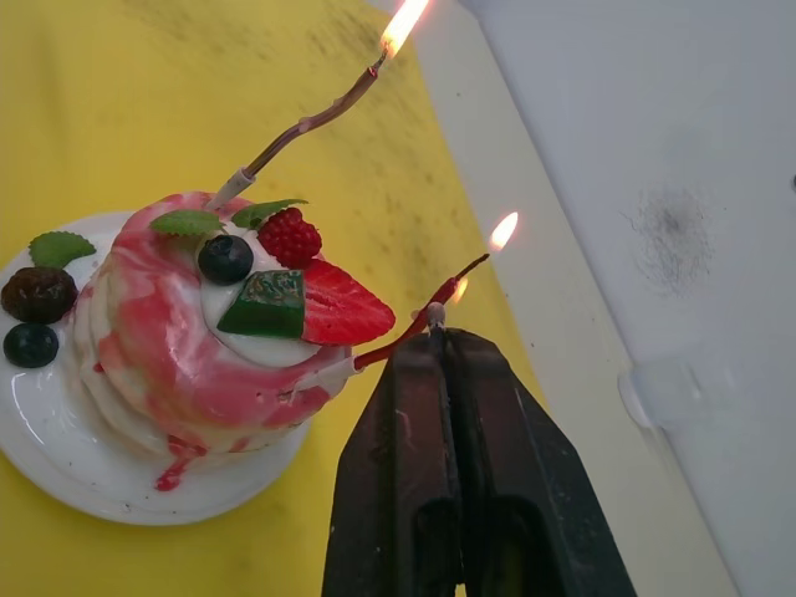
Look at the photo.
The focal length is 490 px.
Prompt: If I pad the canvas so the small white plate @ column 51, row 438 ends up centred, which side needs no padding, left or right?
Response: right

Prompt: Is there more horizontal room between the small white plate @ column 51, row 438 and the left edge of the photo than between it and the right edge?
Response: no

